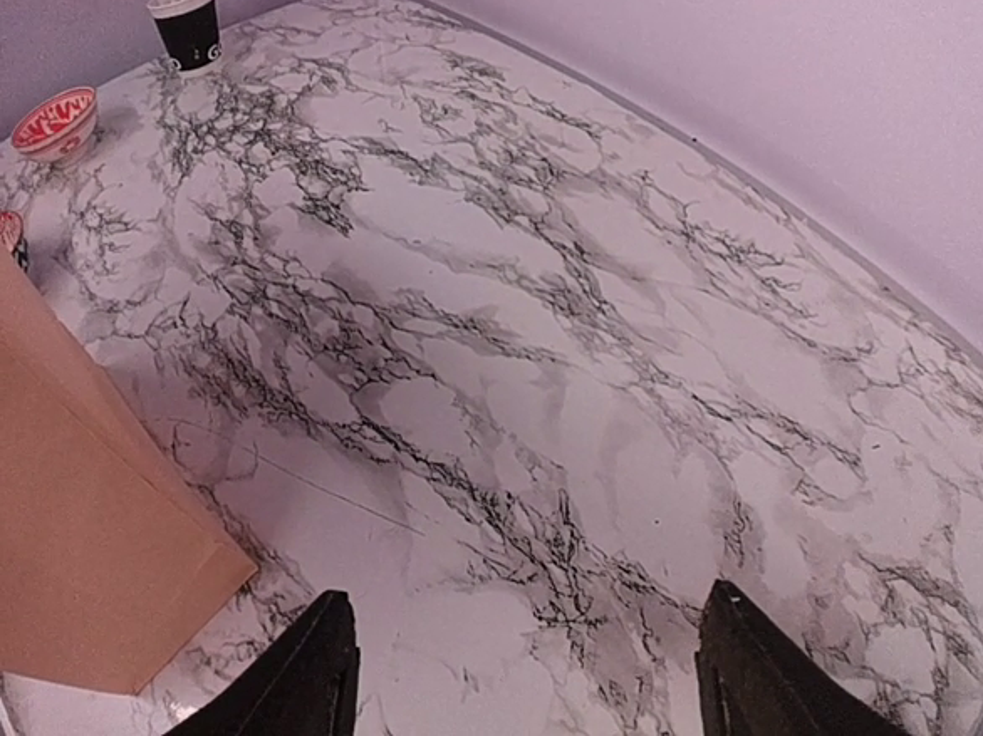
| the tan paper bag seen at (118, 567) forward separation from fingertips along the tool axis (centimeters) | 5.7 |
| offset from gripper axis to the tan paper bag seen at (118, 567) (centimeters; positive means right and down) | -16.1, 7.4 |
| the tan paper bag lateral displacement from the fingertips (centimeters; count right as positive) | -16.1 |
